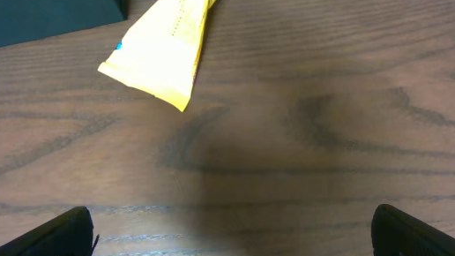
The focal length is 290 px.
How far forward must the end effector still travel before its fingertips come level with the yellow plastic sweet packet? Tell me briefly. Answer: Estimated 13.1 cm.
In the wrist camera image, what side-to-side and up-down translation aligns the tool tip with the yellow plastic sweet packet? Answer in a sentence. Answer: 5.4 cm left and 2.6 cm up should do it.
